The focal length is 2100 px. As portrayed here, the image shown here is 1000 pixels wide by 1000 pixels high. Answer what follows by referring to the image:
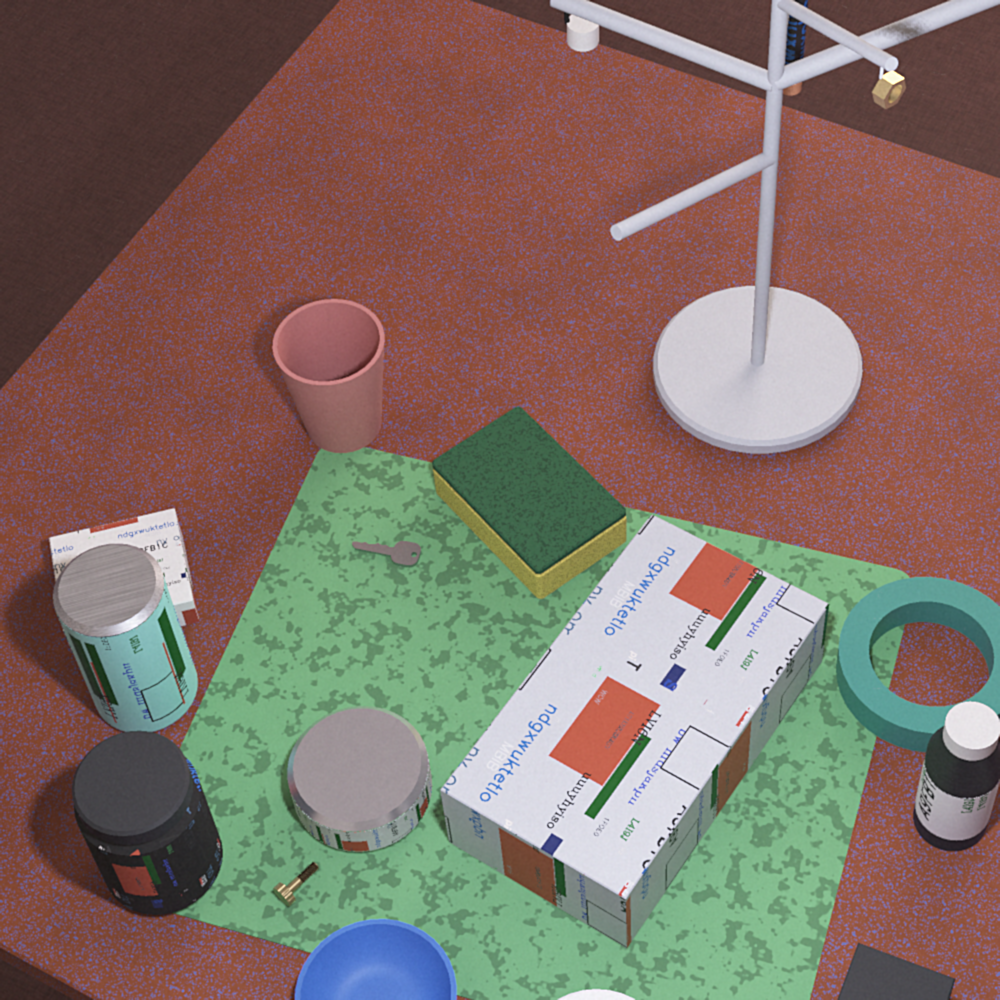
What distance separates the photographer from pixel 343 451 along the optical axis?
143.7 cm

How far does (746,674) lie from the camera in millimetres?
1239

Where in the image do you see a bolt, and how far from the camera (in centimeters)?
(294,885), 123.9 centimeters

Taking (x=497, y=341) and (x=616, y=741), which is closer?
(x=616, y=741)

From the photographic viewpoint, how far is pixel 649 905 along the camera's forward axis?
1.21m

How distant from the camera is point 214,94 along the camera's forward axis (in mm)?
2568

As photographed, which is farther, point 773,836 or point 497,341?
point 497,341

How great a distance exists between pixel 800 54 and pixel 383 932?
0.61 m

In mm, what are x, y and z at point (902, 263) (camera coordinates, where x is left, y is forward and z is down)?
(-290, 1511, -170)

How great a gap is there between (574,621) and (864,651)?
183mm

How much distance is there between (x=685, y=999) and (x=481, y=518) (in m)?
0.34

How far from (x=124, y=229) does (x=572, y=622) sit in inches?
52.31

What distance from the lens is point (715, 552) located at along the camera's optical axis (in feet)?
4.24

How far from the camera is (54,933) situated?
1.24m

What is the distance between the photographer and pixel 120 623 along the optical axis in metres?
1.22

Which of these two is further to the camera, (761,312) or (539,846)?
(761,312)

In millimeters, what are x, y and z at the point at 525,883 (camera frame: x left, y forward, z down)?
(-15, 1234, 225)

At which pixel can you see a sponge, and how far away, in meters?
[530, 501], 1.362 meters

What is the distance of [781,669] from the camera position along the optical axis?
4.066ft
